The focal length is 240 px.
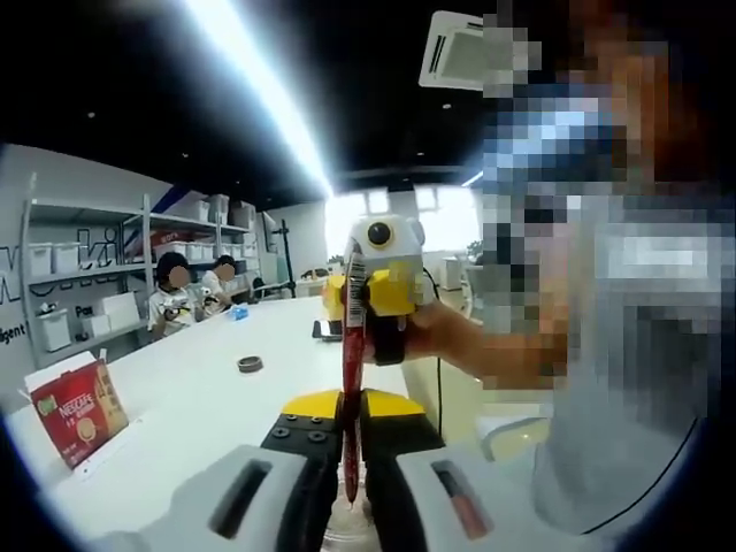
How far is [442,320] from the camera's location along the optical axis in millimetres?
249

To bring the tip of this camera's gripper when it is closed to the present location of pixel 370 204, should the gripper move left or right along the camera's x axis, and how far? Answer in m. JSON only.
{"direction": "right", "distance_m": 0.245}

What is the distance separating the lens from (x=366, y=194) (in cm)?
501.3

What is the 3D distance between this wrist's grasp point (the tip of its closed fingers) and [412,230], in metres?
0.156

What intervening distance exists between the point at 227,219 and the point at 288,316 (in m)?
3.585

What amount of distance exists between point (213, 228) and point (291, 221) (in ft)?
6.782

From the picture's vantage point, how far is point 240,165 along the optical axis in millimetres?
3162

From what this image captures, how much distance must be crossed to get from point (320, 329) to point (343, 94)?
2.420 metres

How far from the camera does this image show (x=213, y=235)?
11.130ft

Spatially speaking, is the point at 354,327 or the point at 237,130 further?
the point at 237,130

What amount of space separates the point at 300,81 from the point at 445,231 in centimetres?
394.1

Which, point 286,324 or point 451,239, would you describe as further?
point 451,239

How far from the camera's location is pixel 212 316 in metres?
1.526

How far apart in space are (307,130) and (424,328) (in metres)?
3.177

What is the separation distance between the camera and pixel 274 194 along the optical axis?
4.861 m

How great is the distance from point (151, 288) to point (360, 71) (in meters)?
2.944

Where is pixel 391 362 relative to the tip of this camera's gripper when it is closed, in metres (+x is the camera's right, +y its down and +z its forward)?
(0.038, 0.042, 0.133)

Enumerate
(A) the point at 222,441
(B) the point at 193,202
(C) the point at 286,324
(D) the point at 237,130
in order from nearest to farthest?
(A) the point at 222,441 < (C) the point at 286,324 < (D) the point at 237,130 < (B) the point at 193,202

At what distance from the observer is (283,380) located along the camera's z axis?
0.593m

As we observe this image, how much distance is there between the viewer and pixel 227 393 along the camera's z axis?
50.8cm

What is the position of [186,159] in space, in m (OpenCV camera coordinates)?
(-2.342, -1.626, 2.389)

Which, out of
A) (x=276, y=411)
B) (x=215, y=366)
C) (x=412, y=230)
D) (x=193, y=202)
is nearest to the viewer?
(x=412, y=230)

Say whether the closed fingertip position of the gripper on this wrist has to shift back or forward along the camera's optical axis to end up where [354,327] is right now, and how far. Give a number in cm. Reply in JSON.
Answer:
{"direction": "back", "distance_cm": 2.0}

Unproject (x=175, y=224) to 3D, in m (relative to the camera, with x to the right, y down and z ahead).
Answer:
(-2.442, -0.719, 2.499)

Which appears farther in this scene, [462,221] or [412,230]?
[462,221]

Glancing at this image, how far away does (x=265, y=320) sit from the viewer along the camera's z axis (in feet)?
4.292

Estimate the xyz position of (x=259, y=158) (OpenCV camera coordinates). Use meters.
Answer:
(-1.511, -1.828, 3.140)
